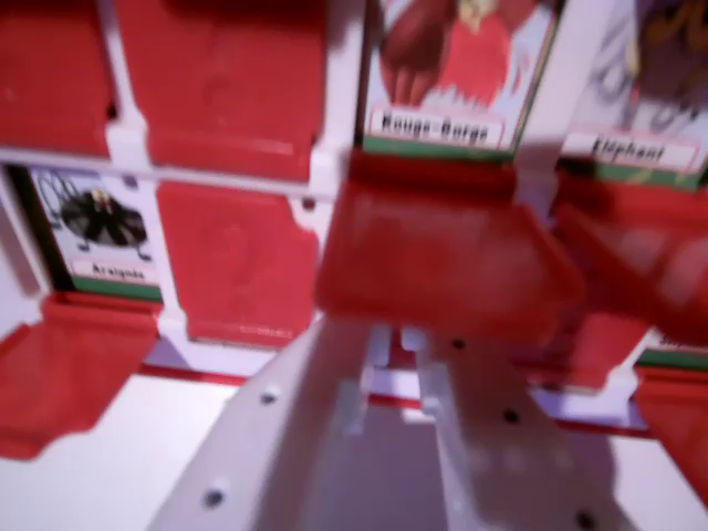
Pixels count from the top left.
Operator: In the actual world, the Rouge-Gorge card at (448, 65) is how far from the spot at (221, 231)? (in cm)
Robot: 4.6 centimeters.
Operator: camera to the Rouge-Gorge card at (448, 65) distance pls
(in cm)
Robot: 5.6 centimeters.
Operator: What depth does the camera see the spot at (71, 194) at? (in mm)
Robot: 76 millimeters.
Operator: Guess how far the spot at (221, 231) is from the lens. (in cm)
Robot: 6.8 centimeters.
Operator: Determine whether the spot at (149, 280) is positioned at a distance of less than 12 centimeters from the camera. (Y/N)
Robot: Y.
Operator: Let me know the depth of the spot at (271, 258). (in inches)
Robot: 2.8 inches.
